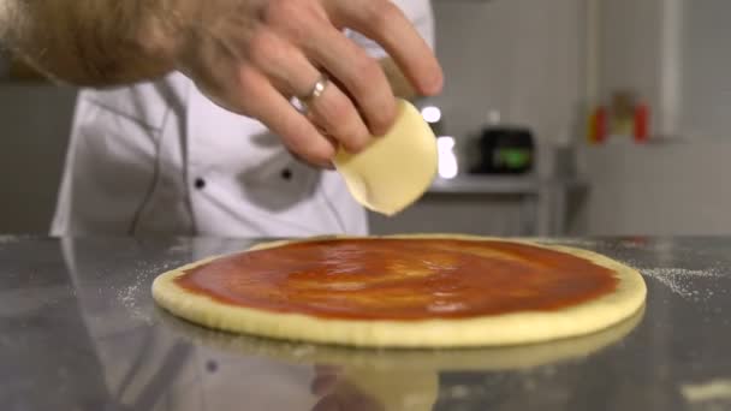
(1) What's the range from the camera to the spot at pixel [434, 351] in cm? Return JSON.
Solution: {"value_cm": 63.0}
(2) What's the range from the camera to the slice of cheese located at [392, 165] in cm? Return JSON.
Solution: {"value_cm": 82.2}
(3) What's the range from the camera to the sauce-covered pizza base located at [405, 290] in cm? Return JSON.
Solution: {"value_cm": 70.8}
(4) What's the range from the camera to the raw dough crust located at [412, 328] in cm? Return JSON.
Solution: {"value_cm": 63.0}
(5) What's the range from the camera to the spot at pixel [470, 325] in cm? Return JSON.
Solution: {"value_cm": 63.6}
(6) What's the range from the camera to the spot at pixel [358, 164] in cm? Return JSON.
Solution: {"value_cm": 82.0}
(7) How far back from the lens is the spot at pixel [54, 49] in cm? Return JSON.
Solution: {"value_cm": 87.8}
